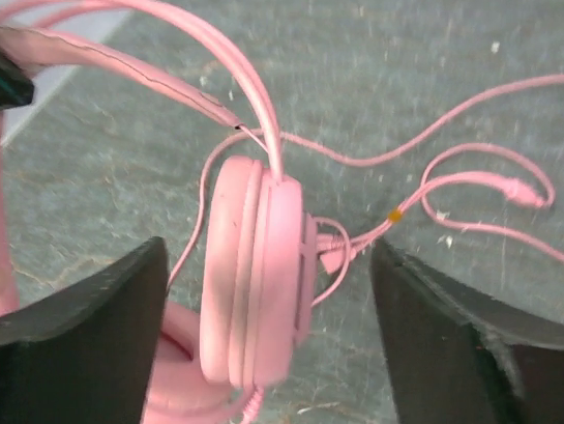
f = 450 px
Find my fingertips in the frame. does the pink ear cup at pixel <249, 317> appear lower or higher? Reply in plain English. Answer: In the frame, the pink ear cup at pixel <249, 317> appears lower than the fingertips.
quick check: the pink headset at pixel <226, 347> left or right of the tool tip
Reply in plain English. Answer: Relative to my fingers, the pink headset at pixel <226, 347> is on my left.
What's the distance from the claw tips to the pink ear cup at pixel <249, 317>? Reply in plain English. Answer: Straight-line range from the fingertips to the pink ear cup at pixel <249, 317>: 3.9 cm.
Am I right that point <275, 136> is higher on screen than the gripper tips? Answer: Yes.
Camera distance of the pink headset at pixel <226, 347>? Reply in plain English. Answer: In camera coordinates, the pink headset at pixel <226, 347> has a depth of 17.8 cm.
